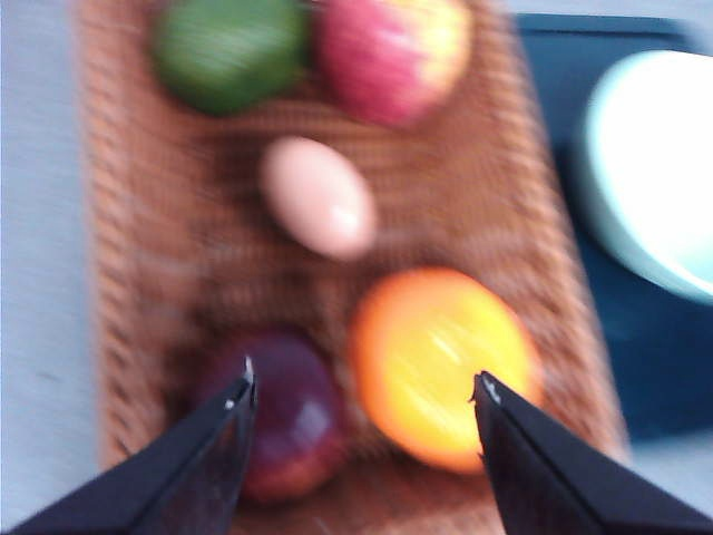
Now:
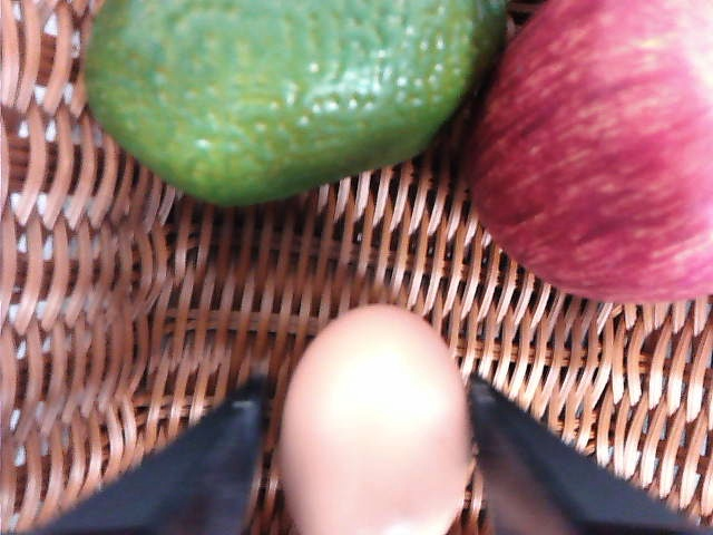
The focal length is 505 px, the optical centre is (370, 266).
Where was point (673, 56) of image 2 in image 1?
out of view
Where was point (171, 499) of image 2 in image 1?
on the gripper
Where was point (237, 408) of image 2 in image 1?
on the gripper
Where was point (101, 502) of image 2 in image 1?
on the gripper
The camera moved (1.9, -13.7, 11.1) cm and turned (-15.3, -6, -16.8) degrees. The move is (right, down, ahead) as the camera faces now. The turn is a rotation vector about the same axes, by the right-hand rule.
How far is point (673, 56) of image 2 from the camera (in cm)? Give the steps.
Same point in image 1: out of view, so can't triangulate
Depth by eye ≈ 7.3 cm
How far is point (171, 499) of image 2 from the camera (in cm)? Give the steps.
Same point in image 1: it moves with the camera, so can't triangulate
Depth by eye ≈ 7.5 cm
